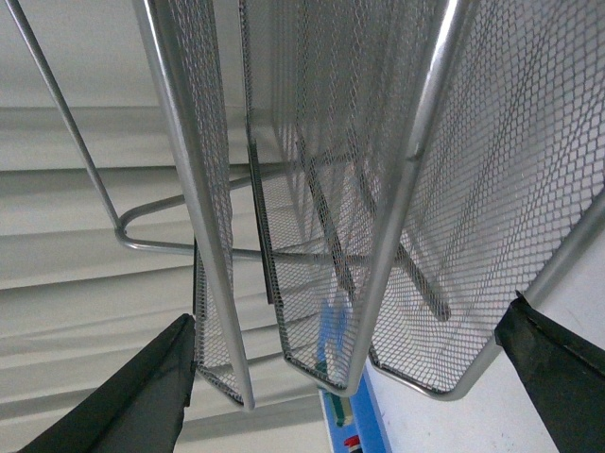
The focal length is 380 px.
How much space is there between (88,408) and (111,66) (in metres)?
0.38

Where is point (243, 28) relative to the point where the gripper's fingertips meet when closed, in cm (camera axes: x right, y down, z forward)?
(-6.6, -22.0, 26.4)

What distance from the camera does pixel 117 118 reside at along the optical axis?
397mm

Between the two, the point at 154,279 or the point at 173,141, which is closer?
the point at 173,141

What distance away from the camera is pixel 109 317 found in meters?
0.59

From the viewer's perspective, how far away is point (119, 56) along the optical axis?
14.07 inches

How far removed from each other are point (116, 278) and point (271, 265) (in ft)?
1.20

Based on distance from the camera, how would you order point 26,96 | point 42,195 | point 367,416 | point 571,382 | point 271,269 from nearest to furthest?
point 571,382 → point 271,269 → point 26,96 → point 42,195 → point 367,416

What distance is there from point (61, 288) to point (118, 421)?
1.910ft

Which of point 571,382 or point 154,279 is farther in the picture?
point 154,279

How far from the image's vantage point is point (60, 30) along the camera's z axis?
13.09 inches

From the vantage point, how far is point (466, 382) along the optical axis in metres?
0.18

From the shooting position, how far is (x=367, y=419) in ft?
1.66

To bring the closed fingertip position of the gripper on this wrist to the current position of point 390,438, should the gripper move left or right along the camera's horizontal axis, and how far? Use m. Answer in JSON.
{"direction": "right", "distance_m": 0.098}

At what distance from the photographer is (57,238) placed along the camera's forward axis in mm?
481

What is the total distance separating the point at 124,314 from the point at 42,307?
112 mm

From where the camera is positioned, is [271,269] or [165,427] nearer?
[165,427]

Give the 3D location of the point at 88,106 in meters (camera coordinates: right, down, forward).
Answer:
(-0.220, -0.128, 0.383)

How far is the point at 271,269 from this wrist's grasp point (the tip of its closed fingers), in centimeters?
20.7

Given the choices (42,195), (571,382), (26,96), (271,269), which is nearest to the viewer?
(571,382)

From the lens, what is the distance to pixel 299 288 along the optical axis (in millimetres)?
282

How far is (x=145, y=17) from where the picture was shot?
0.08 m

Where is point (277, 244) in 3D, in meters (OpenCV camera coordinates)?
(-0.022, 0.012, 0.334)

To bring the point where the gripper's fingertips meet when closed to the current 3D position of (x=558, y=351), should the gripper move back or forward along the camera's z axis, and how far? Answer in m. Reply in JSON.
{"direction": "back", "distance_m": 0.020}

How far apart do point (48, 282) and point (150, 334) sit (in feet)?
0.68

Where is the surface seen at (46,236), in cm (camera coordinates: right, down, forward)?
(-32.6, 0.7, 47.5)

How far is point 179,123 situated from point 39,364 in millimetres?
748
